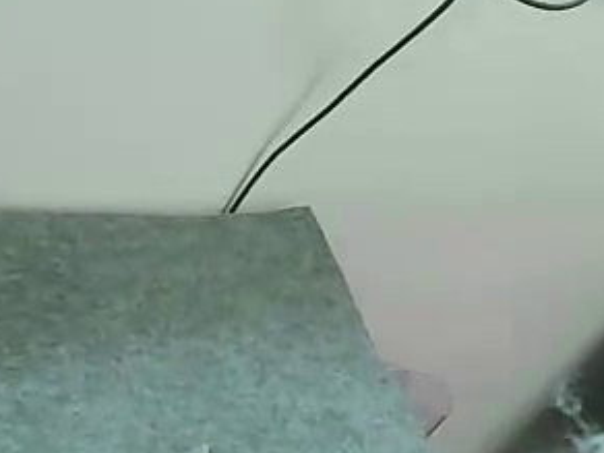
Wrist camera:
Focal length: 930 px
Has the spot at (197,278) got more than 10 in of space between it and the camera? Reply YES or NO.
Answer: YES
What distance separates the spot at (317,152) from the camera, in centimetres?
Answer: About 59.2 cm
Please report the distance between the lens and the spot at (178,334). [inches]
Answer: About 20.2 in
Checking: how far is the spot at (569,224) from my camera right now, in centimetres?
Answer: About 79.3 cm
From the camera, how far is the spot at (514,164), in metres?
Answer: About 0.689 m
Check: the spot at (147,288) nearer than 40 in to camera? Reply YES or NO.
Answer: YES
